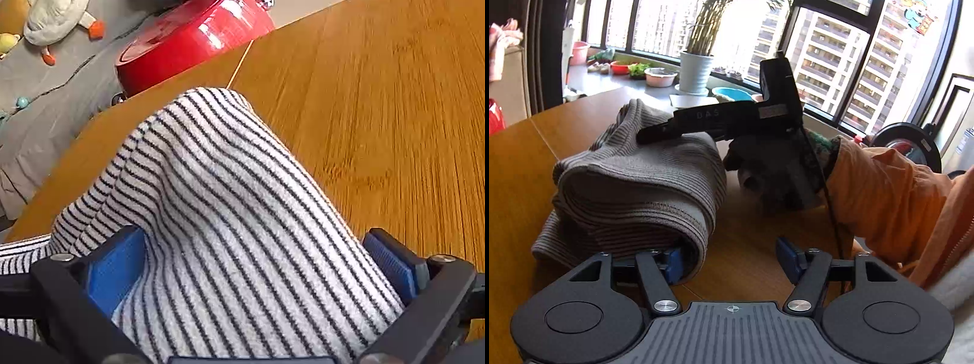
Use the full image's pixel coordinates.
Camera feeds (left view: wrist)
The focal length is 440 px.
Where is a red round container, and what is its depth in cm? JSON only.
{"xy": [189, 35], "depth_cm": 57.2}
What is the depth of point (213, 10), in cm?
58.9
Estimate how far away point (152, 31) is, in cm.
71.3
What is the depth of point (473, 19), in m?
0.251
